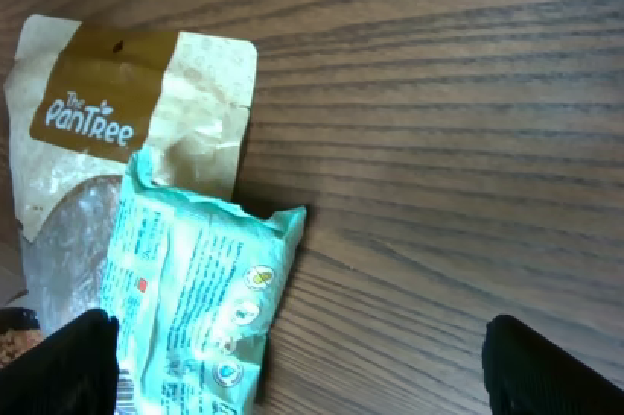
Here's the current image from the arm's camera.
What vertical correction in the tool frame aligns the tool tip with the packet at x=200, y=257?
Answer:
down: 41 mm
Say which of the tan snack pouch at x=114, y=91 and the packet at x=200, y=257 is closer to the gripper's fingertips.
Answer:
packet
